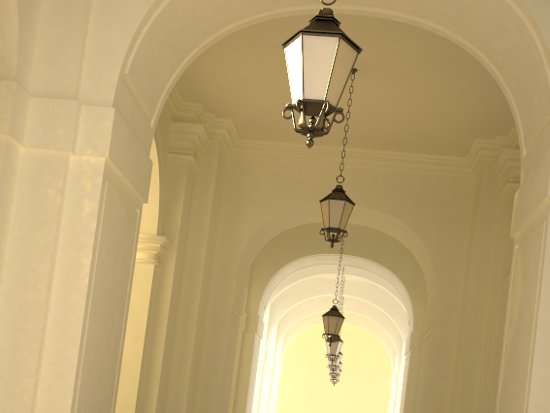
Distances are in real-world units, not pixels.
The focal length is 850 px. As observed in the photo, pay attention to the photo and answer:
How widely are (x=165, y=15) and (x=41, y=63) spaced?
1193 mm

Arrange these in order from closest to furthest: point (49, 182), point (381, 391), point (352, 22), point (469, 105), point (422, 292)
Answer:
point (49, 182), point (352, 22), point (469, 105), point (422, 292), point (381, 391)

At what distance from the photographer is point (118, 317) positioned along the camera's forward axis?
314 inches

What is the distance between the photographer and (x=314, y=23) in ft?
18.3

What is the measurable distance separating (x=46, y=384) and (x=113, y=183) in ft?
6.20

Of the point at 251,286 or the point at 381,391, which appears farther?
the point at 381,391

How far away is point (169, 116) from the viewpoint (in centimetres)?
1419

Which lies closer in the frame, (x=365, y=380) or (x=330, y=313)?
(x=330, y=313)

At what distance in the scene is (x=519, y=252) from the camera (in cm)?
784

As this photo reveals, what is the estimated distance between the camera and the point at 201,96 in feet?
46.6

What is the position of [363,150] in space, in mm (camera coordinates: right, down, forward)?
(1567, -955, 15769)

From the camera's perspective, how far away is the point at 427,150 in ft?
50.8

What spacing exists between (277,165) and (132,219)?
26.2 feet

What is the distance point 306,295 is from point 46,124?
73.3ft

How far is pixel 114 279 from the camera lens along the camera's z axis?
25.5 feet

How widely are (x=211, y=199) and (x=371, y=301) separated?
14.9m

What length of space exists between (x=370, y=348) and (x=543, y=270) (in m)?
35.3

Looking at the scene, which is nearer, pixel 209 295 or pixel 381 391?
pixel 209 295

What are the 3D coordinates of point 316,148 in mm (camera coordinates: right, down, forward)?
(742, -1001, 15857)

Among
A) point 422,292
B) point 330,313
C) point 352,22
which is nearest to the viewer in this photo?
point 352,22

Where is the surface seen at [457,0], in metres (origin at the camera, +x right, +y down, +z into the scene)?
(1.59, -1.76, 8.05)

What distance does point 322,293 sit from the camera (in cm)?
2901

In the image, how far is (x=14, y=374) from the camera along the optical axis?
6.73 meters
